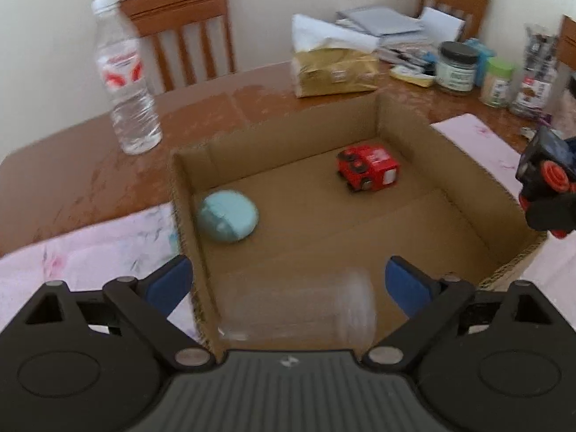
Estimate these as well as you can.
- If the camera wanted to lean toward the cardboard box at (x=446, y=215), which way would it lean, right or left?
- Right
- Swinging the camera to the right, is the cardboard box at (x=446, y=215) lost from view earlier or later than the middle of the current shot?
- Later
